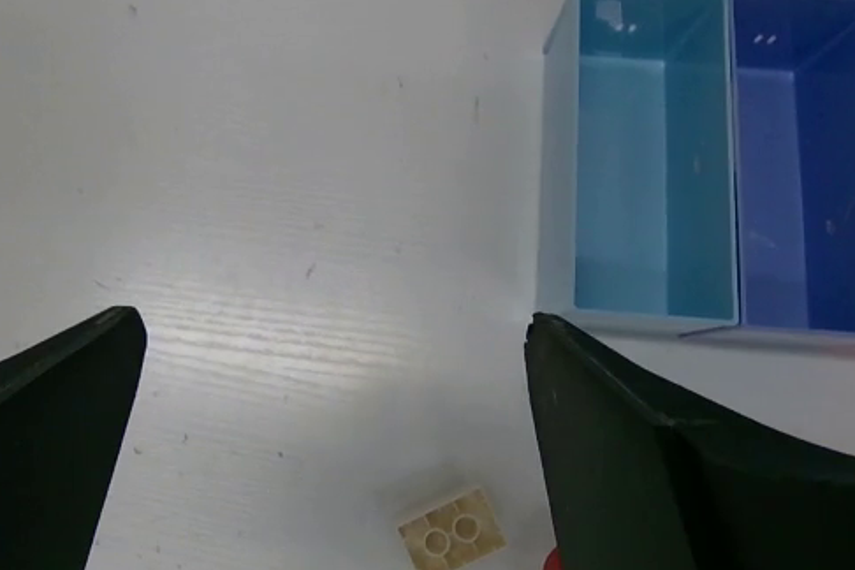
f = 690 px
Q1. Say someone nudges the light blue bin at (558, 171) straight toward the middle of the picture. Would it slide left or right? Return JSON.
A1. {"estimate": "left"}

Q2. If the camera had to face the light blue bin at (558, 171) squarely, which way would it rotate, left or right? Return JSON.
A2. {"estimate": "right"}

